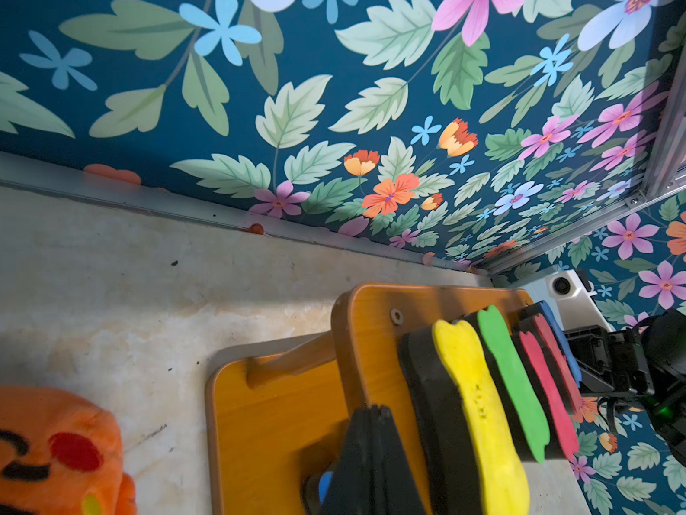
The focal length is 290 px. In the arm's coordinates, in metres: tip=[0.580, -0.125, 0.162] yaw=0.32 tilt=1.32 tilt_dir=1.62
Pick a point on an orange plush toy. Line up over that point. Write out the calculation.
Orange plush toy: at (47, 442)
Where the gripper would land: (196, 472)
Error right in the image ≈ -0.072 m
Error up in the image ≈ -0.002 m
Image right, in the arm's axes = (cos(yaw), sin(yaw)) = (cos(0.32), sin(0.32)) = (0.949, 0.315)
Image up, in the arm's axes = (-sin(yaw), cos(yaw)) = (-0.315, 0.949)
Move = error right × image right + error up × image up = -0.072 × (0.949, 0.315) + (-0.002) × (-0.315, 0.949) = (-0.068, -0.025) m
New position = tip + move = (0.580, -0.125) + (-0.068, -0.025) = (0.512, -0.150) m
Distance to move = √((-0.068)² + (-0.025)²) = 0.072 m
Lined up before moving (within 0.02 m)? 0.072 ≥ 0.02, so no
